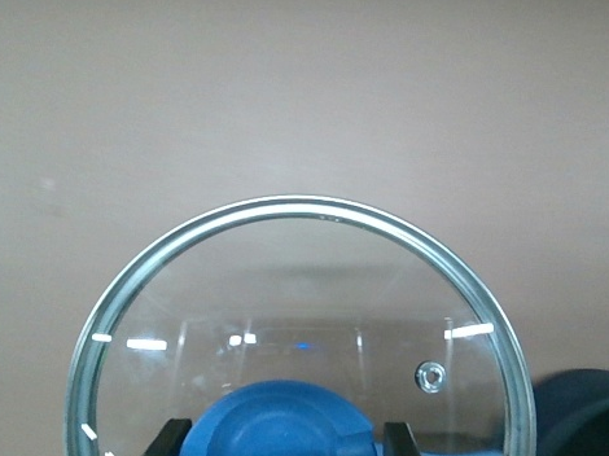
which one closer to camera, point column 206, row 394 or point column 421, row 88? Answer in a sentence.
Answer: In the depth comparison of point column 206, row 394 and point column 421, row 88, the closer one is point column 206, row 394.
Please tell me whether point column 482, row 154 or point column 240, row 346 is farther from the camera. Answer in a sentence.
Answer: Of point column 482, row 154 and point column 240, row 346, the one sitting further away is point column 482, row 154.
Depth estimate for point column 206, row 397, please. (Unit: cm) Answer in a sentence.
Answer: Measured from the camera, point column 206, row 397 is 25.8 centimetres away.
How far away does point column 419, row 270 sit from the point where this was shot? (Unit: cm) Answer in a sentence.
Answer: Point column 419, row 270 has a depth from the camera of 30.2 centimetres.
